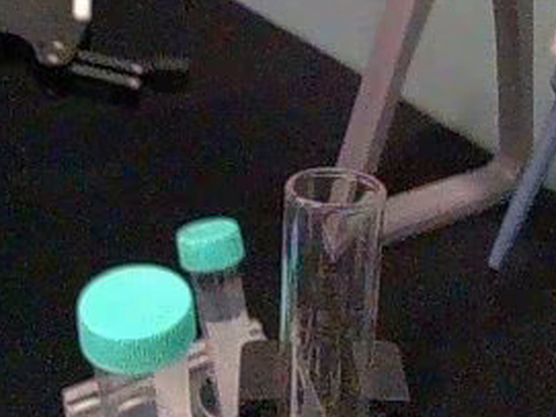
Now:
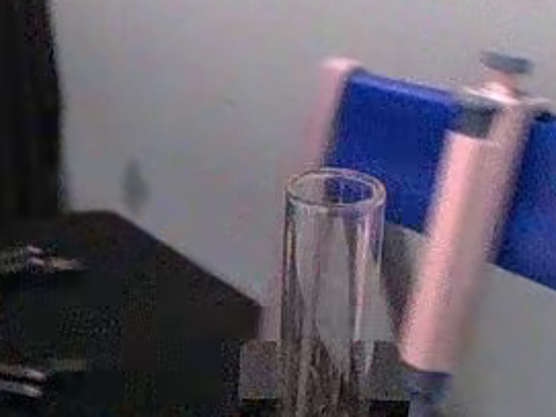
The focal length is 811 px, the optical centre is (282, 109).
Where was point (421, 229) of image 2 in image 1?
out of view
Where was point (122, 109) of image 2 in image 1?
out of view
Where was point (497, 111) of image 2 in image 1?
out of view
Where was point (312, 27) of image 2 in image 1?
out of view
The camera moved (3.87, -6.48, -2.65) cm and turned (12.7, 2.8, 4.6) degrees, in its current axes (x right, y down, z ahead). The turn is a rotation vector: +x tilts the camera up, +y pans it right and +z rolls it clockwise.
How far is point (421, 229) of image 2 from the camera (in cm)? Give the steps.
Match in image 1: out of view, so can't triangulate
Depth by eye ≈ 38.6 cm
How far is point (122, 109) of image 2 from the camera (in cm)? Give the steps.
Match in image 1: out of view, so can't triangulate
Depth by eye ≈ 94.3 cm
